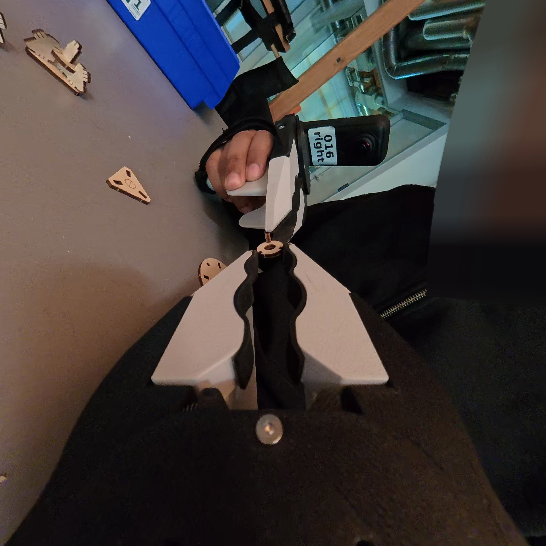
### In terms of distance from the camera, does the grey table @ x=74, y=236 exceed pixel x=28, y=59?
No

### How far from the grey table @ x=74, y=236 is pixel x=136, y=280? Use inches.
About 1.4in.

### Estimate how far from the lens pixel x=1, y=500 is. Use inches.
The depth is 2.5in.

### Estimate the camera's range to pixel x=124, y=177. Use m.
That's 0.164m.

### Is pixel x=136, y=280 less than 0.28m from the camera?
Yes

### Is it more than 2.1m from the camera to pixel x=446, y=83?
Yes

